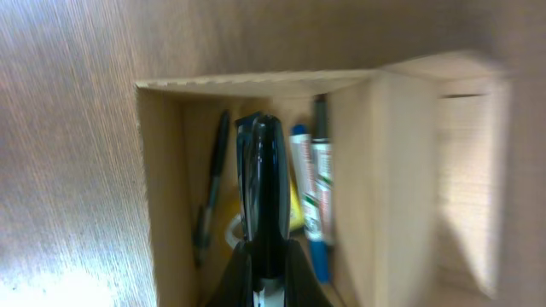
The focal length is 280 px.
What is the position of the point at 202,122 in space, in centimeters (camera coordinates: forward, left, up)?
(24.5, 6.0, 2.7)

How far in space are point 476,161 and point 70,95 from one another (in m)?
0.355

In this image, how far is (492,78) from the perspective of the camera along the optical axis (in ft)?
0.733

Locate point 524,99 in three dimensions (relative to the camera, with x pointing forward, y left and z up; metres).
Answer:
(0.271, -0.251, 0.053)

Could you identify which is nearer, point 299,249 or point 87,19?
point 299,249

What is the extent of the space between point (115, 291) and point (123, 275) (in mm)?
18

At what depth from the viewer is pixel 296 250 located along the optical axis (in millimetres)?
83

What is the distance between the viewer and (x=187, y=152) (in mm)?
247

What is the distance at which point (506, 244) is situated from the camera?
0.289 meters

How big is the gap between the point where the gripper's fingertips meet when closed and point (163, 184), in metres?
0.111

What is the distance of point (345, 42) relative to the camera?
9.82 inches

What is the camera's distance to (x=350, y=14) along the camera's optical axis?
0.247m

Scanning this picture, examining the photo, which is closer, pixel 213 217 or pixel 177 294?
pixel 177 294

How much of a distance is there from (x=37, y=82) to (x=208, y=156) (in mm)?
156

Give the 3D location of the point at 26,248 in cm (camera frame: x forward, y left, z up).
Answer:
(24.8, 22.0, -8.7)

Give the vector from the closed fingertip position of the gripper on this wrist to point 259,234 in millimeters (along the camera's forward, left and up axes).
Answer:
(-11, 3, 10)

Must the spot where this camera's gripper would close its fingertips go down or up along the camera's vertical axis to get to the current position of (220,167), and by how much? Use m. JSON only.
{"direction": "up", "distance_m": 0.021}

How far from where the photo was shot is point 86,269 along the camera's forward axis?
0.836 ft

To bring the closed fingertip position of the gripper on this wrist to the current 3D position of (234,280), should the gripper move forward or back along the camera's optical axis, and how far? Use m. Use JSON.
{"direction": "back", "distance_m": 0.029}

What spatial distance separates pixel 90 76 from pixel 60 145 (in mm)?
66

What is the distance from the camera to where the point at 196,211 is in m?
0.254

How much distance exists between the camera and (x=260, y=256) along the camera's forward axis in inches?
3.30

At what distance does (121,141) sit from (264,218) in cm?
20.8

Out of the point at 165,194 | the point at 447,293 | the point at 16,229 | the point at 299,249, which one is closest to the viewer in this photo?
the point at 299,249

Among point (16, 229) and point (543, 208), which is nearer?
point (16, 229)

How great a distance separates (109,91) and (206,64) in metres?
0.086

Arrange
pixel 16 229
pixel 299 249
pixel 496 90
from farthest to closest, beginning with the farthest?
pixel 16 229
pixel 496 90
pixel 299 249
